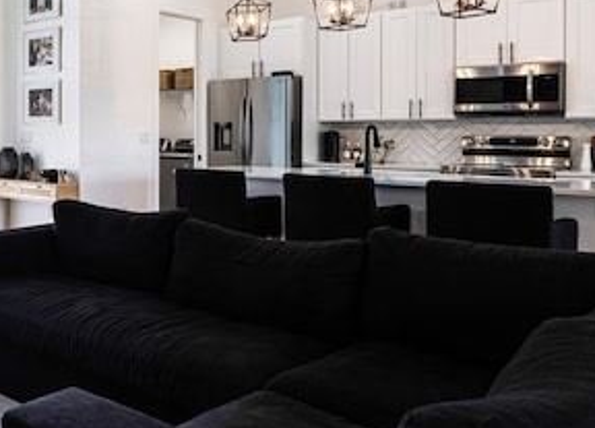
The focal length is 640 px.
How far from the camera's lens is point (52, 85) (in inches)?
220

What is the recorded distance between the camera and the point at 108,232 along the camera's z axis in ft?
10.3

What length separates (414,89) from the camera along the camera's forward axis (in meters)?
6.36

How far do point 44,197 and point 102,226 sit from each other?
2534 mm

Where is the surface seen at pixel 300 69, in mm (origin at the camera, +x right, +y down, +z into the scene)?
(11, -1522, 6699)

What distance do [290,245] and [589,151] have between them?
13.2 ft

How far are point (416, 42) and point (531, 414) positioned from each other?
571 centimetres

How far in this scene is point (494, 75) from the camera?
19.6 feet

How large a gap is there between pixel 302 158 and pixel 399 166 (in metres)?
0.96

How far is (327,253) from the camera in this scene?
2562mm

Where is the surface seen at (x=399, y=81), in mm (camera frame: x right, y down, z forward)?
(943, -1302, 6415)

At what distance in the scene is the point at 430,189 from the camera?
139 inches

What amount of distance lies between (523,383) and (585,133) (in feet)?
17.5

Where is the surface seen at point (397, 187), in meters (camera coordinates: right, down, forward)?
(0.58, -0.19, 4.18)

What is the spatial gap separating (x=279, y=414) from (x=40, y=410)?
0.73 m

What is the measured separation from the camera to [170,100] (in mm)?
7951

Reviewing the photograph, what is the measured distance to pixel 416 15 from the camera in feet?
20.5

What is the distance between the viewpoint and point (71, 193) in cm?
540
